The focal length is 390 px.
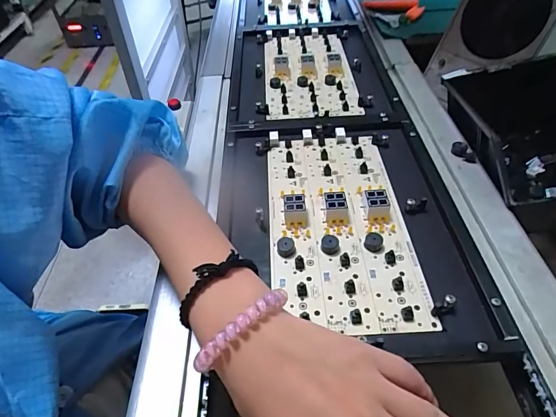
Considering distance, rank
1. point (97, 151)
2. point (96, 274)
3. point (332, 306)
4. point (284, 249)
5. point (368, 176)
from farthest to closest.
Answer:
1. point (96, 274)
2. point (368, 176)
3. point (284, 249)
4. point (332, 306)
5. point (97, 151)

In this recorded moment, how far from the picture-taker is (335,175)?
1.425 feet

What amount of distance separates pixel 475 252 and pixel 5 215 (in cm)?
36.4

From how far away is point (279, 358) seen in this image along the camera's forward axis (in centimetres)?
21.3

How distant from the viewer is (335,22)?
2.412ft

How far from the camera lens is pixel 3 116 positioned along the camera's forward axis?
0.237 metres

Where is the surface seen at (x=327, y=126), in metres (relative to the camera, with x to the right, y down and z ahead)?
(0.062, -0.103, 0.485)

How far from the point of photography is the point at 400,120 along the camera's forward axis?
1.618ft

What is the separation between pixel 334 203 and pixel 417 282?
0.346ft

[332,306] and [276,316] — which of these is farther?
[332,306]

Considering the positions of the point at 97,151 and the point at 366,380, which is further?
the point at 97,151

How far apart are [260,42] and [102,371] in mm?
558

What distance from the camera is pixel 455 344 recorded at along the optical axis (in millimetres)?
285

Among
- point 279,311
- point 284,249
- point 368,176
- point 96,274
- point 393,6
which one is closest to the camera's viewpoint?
point 279,311

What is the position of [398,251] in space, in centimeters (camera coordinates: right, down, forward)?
(11.0, 3.9, 35.4)

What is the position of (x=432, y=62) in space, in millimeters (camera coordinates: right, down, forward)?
(245, -231, 614)

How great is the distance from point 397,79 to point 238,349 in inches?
19.63

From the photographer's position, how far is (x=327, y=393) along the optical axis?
206 mm

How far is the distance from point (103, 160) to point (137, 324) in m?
0.289

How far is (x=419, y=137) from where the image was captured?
466 mm

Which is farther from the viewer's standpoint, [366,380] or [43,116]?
[43,116]

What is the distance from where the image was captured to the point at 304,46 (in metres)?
0.661

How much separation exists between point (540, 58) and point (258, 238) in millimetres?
444
